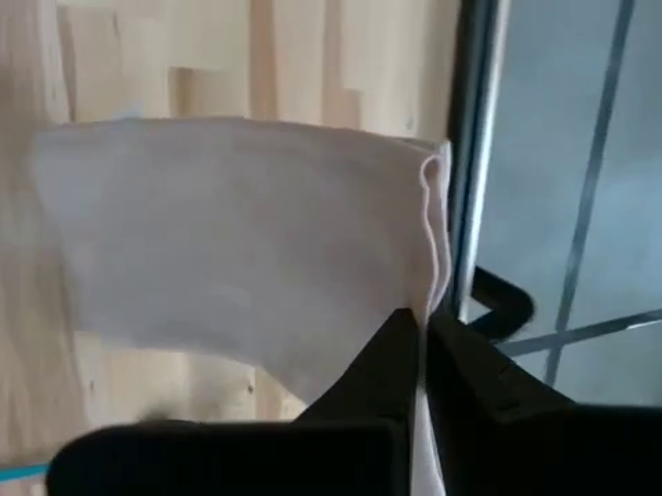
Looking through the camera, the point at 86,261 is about 24.1 cm away.
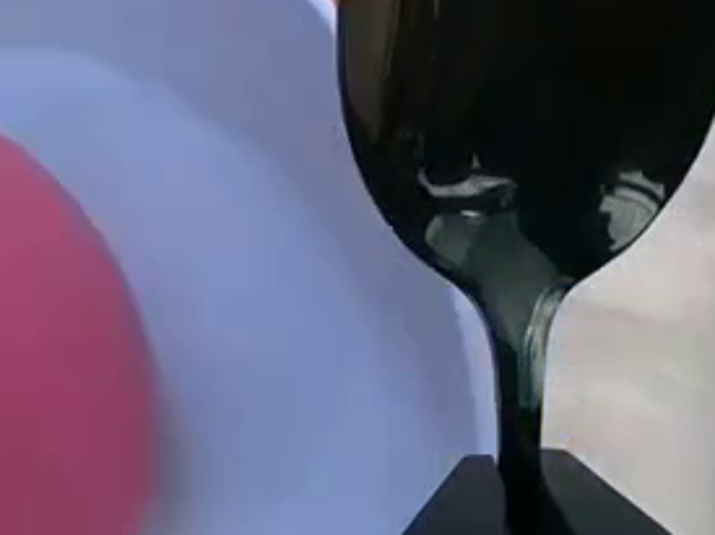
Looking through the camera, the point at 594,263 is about 9.8 cm away.
